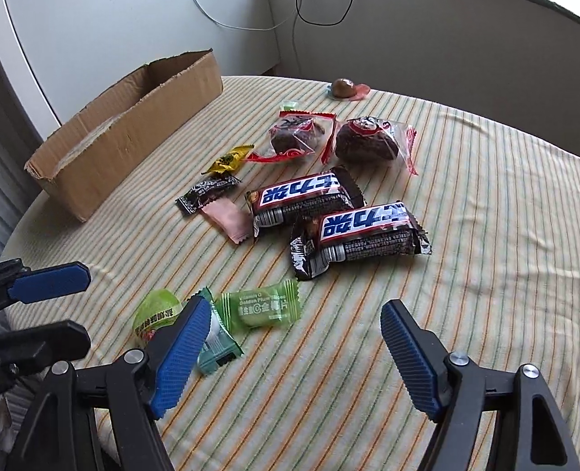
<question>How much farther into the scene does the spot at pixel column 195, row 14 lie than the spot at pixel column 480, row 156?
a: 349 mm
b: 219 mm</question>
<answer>b: 219 mm</answer>
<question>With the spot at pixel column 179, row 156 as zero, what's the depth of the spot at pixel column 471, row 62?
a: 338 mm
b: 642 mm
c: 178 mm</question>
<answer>c: 178 mm</answer>
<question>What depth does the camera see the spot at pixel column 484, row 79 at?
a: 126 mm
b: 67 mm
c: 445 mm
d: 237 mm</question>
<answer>c: 445 mm</answer>
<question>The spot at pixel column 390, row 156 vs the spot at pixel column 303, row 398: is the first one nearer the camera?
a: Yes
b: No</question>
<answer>b: No</answer>
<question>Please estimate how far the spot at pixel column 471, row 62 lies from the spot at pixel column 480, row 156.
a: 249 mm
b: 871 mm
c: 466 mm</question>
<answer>c: 466 mm</answer>
